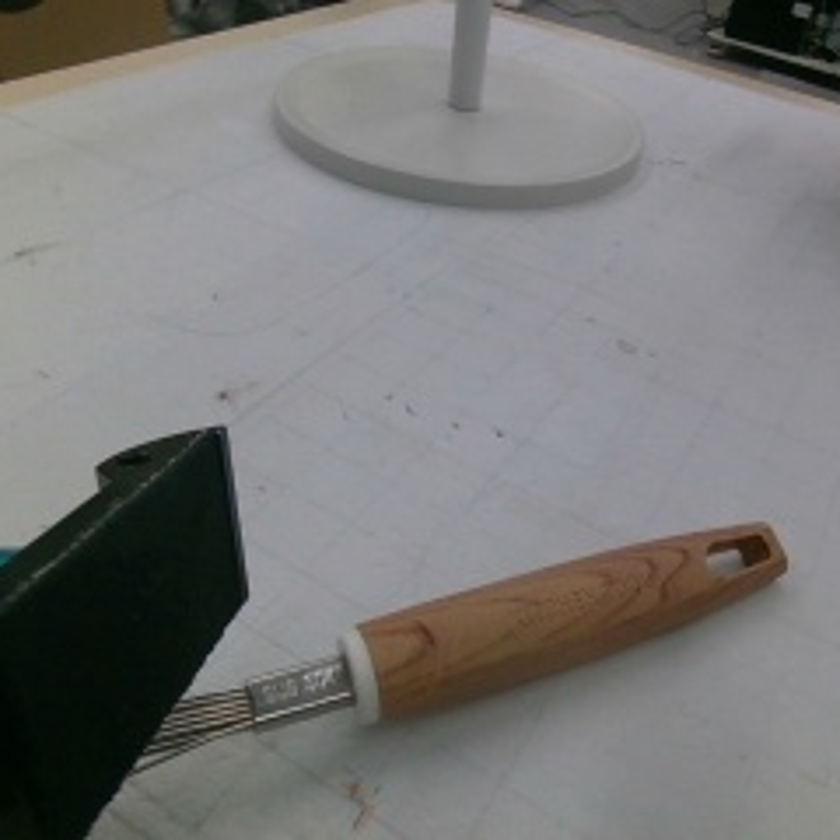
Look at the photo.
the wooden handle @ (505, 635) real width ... 2.2 centimetres.
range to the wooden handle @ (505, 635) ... 16.5 centimetres.
